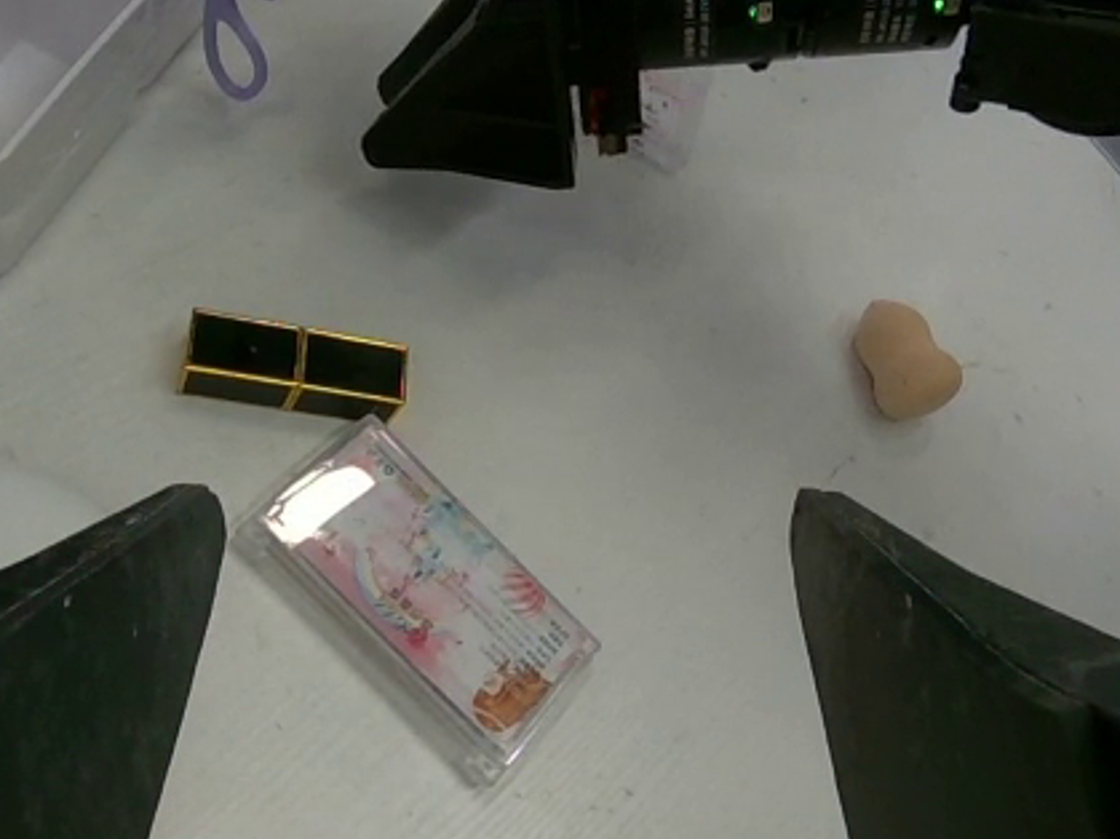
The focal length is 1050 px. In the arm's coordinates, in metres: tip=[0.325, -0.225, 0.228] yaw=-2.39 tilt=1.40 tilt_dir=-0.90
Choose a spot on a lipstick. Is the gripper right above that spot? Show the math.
Lipstick: pixel (298, 362)
Spot straight below the gripper: (245, 748)
Offset right in the picture ≈ -0.003 m
Offset up in the picture ≈ 0.120 m
Picture right, in the arm's axes = (cos(yaw), sin(yaw)) = (cos(-2.39), sin(-2.39)) = (-0.731, -0.683)
Picture up, in the arm's axes = (-sin(yaw), cos(yaw)) = (0.683, -0.731)
Move = offset right × picture right + offset up × picture up = -0.003 × (-0.731, -0.683) + 0.120 × (0.683, -0.731) = (0.084, -0.086) m
New position = tip + move = (0.325, -0.225) + (0.084, -0.086) = (0.409, -0.311) m
Length of the move = √(0.084² + (-0.086)²) = 0.120 m
Lined up (within 0.02 m)? 0.120 ≥ 0.02, so no
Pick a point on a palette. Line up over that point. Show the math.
Palette: pixel (412, 594)
Spot straight below the gripper: (245, 748)
Offset right in the picture ≈ 0.045 m
Offset up in the picture ≈ 0.050 m
Picture right, in the arm's axes = (cos(yaw), sin(yaw)) = (cos(-2.39), sin(-2.39)) = (-0.731, -0.683)
Picture up, in the arm's axes = (-sin(yaw), cos(yaw)) = (0.683, -0.731)
Move = offset right × picture right + offset up × picture up = 0.045 × (-0.731, -0.683) + 0.050 × (0.683, -0.731) = (0.001, -0.067) m
New position = tip + move = (0.325, -0.225) + (0.001, -0.067) = (0.326, -0.292) m
Length of the move = √(0.001² + (-0.067)²) = 0.067 m
Already lined up (within 0.02 m)? 0.067 ≥ 0.02, so no
